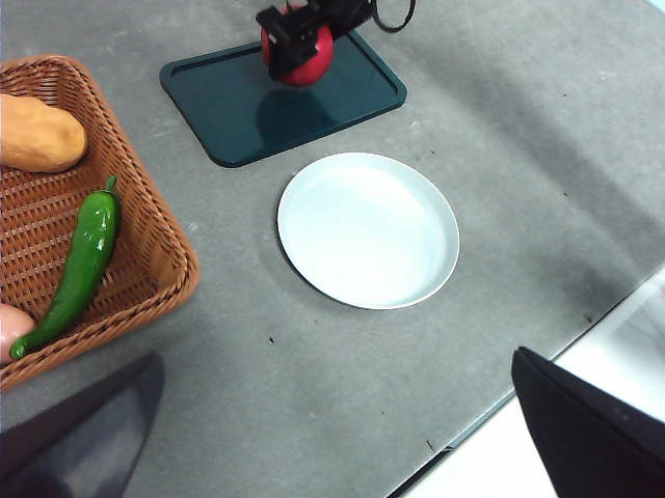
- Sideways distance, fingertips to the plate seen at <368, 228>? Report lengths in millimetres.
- 28 millimetres right
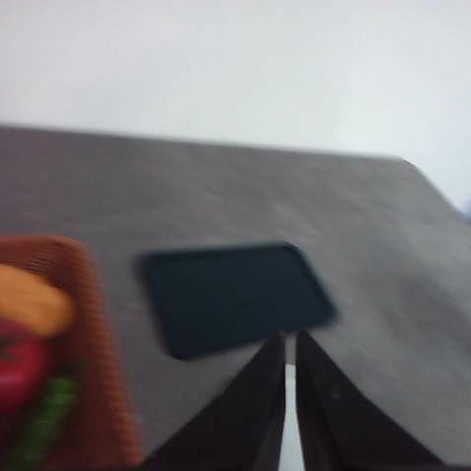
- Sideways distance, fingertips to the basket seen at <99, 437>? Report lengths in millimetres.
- 162 millimetres left
